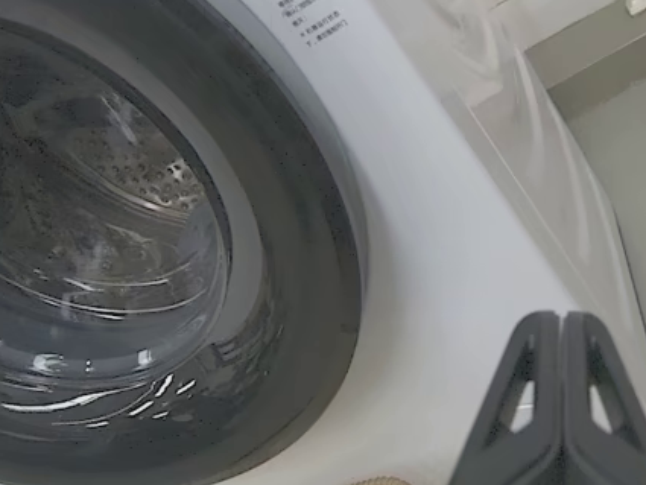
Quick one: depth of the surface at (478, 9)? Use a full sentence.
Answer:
The estimated depth of the surface at (478, 9) from the camera is 67 centimeters.
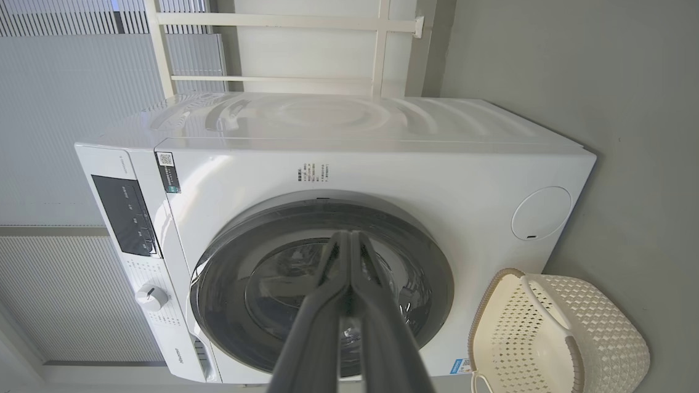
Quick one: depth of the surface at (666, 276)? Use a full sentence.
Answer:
The estimated depth of the surface at (666, 276) from the camera is 37 centimeters.
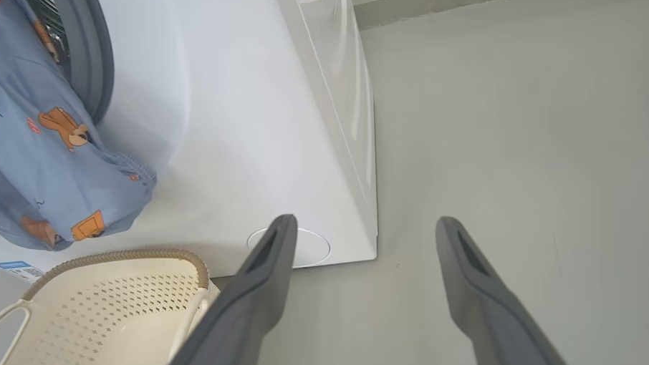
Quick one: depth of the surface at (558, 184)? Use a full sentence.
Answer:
The estimated depth of the surface at (558, 184) from the camera is 45 centimeters.
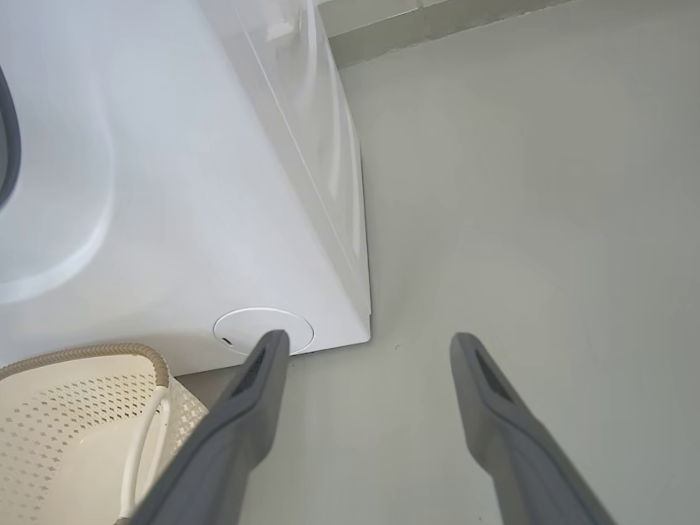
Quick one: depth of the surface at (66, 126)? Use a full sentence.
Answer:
The estimated depth of the surface at (66, 126) from the camera is 26 centimeters.
